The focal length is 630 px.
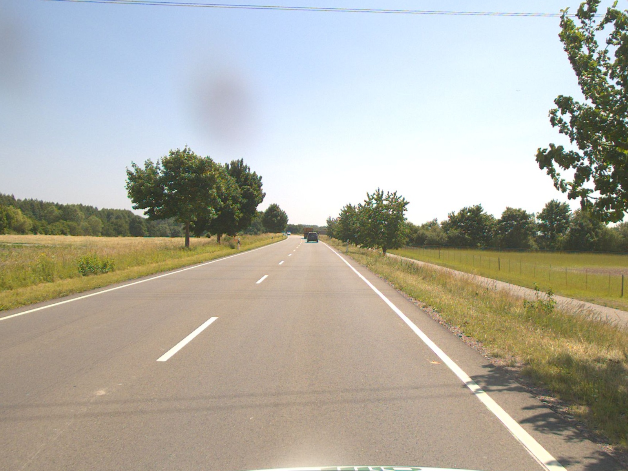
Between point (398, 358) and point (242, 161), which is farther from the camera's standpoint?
point (242, 161)

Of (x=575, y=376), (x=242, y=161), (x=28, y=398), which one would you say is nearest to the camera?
(x=28, y=398)

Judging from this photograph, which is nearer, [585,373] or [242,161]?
[585,373]

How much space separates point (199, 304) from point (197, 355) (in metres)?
5.56

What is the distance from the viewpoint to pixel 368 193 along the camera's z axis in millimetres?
51795

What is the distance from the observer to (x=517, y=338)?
952 cm

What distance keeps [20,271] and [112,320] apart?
825cm

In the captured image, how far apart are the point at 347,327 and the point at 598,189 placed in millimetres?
4474

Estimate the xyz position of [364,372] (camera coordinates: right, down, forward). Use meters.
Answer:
(0.57, 1.45, 7.05)

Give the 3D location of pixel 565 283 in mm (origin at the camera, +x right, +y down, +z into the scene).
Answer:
(14096, 2568, 35028)

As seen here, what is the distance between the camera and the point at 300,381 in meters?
6.63

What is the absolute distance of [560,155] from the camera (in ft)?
25.7

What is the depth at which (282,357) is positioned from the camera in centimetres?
788

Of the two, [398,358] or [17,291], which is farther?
[17,291]

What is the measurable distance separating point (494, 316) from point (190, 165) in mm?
33293

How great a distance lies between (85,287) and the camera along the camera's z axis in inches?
666

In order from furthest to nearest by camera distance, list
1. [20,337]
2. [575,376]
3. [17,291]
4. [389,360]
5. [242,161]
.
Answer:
[242,161], [17,291], [20,337], [389,360], [575,376]

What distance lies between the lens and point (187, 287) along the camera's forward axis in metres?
17.9

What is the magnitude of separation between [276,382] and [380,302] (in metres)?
8.14

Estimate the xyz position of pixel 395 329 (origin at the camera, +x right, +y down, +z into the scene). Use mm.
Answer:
(1327, 1468, 10289)

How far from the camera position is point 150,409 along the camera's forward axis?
561 centimetres

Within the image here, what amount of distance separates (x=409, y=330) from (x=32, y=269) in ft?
42.2

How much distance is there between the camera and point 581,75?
8.29 m
